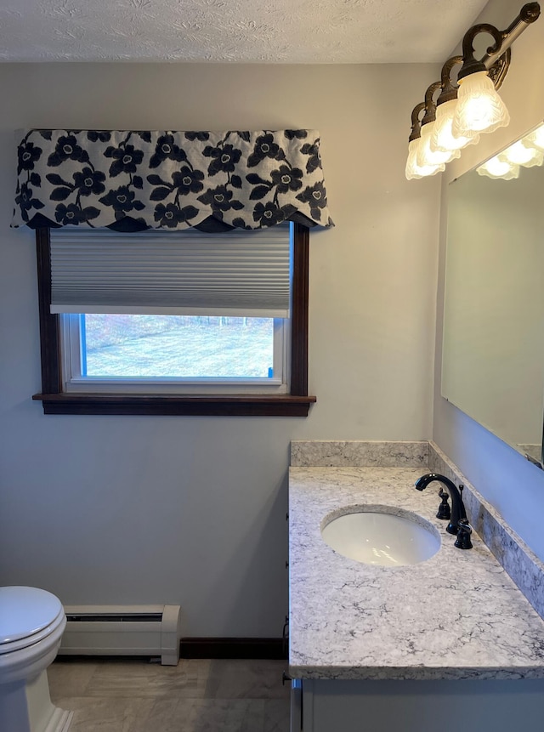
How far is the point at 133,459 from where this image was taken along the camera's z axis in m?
2.10

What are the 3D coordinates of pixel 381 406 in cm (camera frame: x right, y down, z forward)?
(43, 16, 206)

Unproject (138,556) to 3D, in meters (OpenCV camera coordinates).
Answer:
(-0.54, 0.77, 2.15)

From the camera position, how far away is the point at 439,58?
6.09 ft

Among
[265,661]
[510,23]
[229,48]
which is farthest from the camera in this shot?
[265,661]

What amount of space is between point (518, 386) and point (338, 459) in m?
0.94

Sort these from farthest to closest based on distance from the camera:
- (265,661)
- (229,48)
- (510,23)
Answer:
(265,661)
(229,48)
(510,23)

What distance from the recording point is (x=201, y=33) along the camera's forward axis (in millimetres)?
1693

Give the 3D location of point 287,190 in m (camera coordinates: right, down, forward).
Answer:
(0.06, -0.62, 1.86)

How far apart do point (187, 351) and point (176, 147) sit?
2.46 ft

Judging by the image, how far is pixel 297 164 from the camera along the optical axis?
187 centimetres

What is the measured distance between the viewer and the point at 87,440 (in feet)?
6.89

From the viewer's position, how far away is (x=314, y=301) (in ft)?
6.60

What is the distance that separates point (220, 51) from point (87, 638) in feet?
7.47

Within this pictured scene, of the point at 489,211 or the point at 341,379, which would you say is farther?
the point at 341,379

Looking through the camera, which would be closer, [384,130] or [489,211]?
[489,211]

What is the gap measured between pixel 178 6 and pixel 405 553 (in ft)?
5.73

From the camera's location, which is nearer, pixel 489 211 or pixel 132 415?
pixel 489 211

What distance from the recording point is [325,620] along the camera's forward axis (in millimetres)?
1127

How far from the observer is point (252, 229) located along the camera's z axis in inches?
76.1

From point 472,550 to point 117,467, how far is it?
1346mm

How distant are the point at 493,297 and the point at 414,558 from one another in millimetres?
795

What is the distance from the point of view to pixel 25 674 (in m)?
1.63
